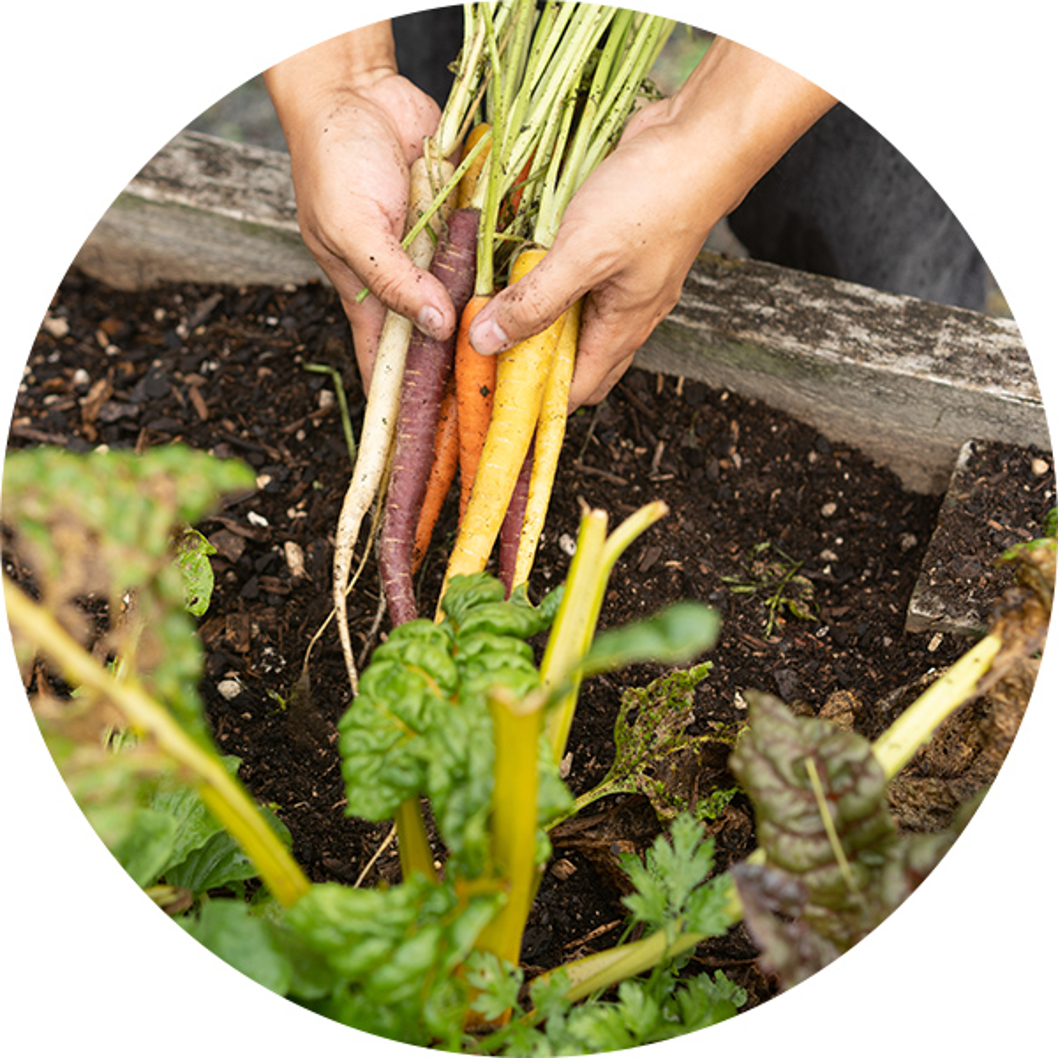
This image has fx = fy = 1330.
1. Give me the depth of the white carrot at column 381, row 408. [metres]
It's about 0.556 m away.
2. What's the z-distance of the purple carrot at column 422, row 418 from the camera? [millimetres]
I'd estimate 548 mm.
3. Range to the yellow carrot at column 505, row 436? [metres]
Depth: 0.540 m.
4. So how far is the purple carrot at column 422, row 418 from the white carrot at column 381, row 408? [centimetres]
Close to 2.0 cm.
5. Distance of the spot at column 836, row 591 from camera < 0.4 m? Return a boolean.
False
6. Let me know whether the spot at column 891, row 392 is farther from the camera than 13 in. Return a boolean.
True
